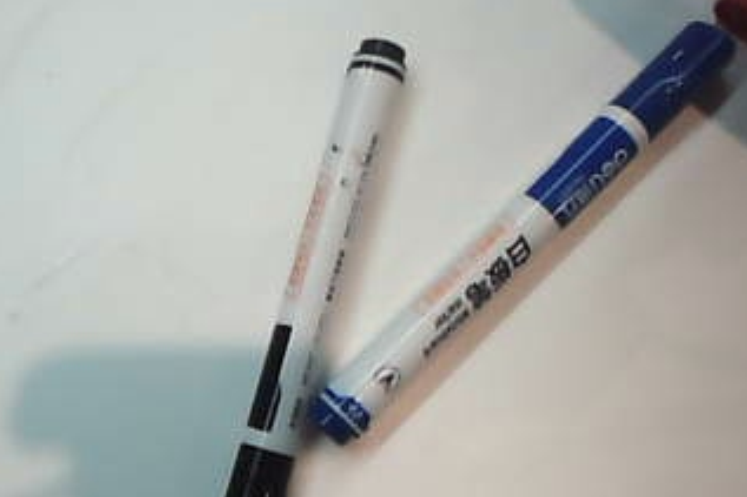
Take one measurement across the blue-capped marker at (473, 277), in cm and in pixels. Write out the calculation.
Real size ≈ 14.5 cm
Edges: (324, 430), (719, 29)
Apparent size = √((719 − 324)² + (430 − 29)²) = 563 px
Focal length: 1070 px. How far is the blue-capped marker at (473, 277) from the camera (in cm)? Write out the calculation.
Depth = focal length × real size / apparent size = 1070 × 14.5 / 563 = 27.6 cm
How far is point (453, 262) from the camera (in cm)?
27.9
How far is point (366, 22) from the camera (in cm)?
30.1
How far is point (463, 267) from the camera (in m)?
0.275
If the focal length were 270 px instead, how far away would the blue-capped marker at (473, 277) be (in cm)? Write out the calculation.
Depth = focal length × real size / apparent size = 270 × 14.5 / 563 = 7.0 cm
